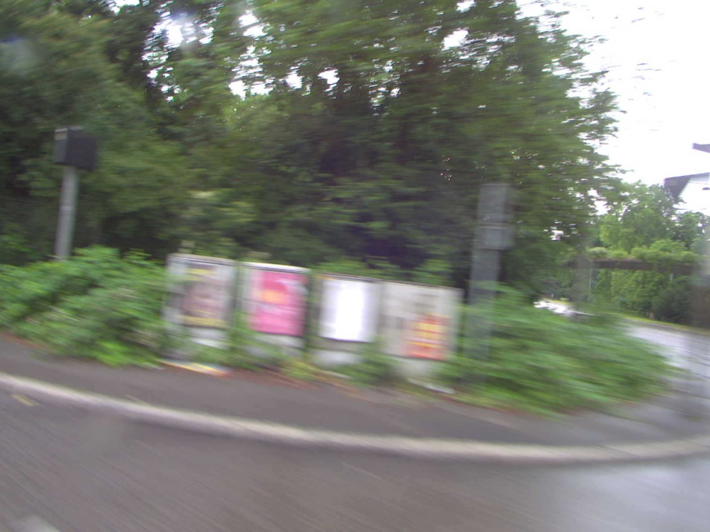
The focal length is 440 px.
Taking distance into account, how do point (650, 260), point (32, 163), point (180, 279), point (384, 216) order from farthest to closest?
point (650, 260) → point (384, 216) → point (32, 163) → point (180, 279)

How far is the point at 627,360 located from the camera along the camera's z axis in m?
8.25

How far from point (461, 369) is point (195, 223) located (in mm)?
6144

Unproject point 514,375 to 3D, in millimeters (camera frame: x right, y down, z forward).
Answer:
(2372, 1571, 6465)

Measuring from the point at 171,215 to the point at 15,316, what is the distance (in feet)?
14.0

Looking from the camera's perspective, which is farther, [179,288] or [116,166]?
[116,166]

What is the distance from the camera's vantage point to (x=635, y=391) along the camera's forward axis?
812cm

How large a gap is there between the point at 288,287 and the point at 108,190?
4.66 metres

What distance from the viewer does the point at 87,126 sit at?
998 centimetres

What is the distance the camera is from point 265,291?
20.5ft

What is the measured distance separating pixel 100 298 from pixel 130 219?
3.92 metres

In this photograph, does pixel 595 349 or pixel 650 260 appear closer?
pixel 595 349

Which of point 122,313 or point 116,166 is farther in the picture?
point 116,166

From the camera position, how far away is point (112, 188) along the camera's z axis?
857 centimetres

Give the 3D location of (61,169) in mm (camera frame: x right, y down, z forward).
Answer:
(-5277, -1671, 7926)

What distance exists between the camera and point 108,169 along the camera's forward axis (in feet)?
29.7

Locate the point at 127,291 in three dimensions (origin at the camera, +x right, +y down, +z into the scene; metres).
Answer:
(-3.66, 0.39, 7.04)

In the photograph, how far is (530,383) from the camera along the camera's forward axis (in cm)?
622

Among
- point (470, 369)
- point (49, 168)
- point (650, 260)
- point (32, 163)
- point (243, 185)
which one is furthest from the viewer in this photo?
point (650, 260)

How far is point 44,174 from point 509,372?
29.8 feet

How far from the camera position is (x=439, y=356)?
6.64m

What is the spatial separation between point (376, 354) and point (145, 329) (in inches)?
121

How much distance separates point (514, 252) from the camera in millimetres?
24220
